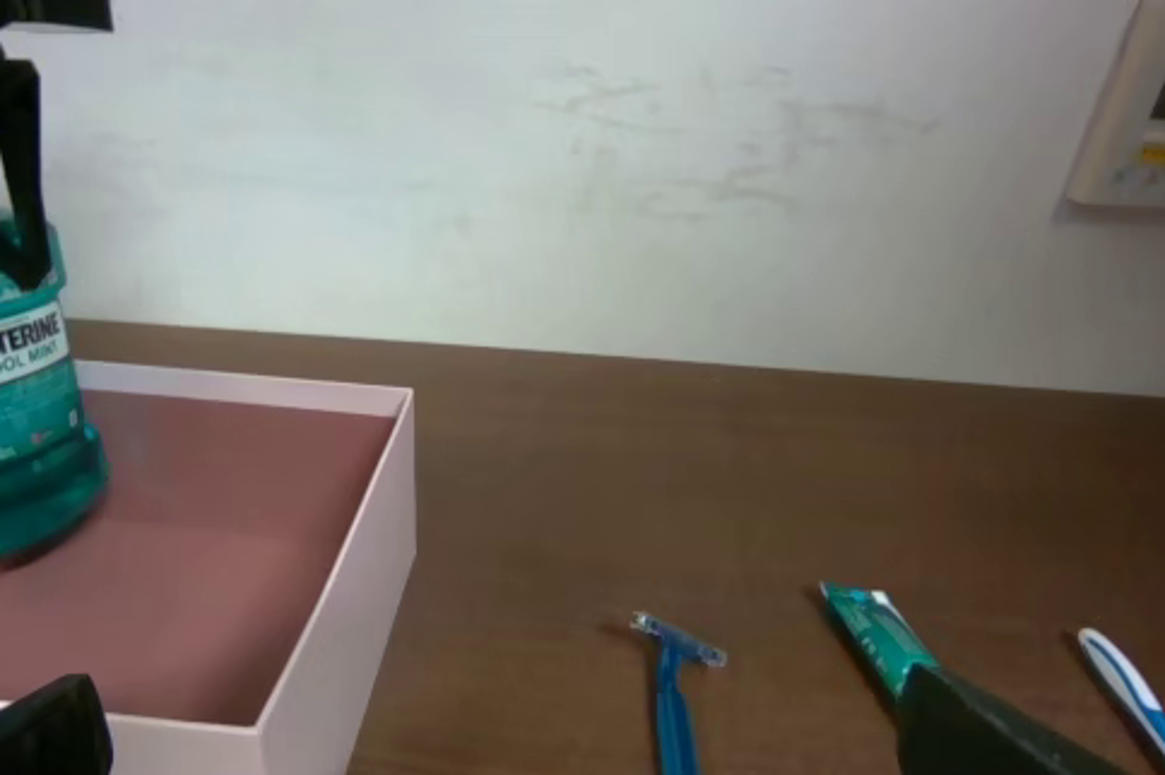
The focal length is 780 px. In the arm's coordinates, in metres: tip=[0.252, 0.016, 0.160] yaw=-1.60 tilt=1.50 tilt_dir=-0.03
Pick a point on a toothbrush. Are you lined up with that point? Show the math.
Toothbrush: at (1122, 677)
Going straight down, the gripper lands: below the image
Offset right in the image: about 0.272 m
Offset up in the image: about 0.171 m
Image right, in the arm's axes = (cos(yaw), sin(yaw)) = (cos(-1.60), sin(-1.60)) = (-0.029, -1.000)
Image up, in the arm's axes = (-sin(yaw), cos(yaw)) = (1.000, -0.029)
Move = offset right * image right + offset up * image up = 0.272 * (-0.029, -1.000) + 0.171 * (1.000, -0.029) = (0.163, -0.277) m
New position = tip + move = (0.252, 0.016) + (0.163, -0.277) = (0.415, -0.261) m
Distance to move = sqrt(0.163^2 + (-0.277)^2) = 0.321 m
Lined up (within 0.02 m)? 0.321 >= 0.02, so no
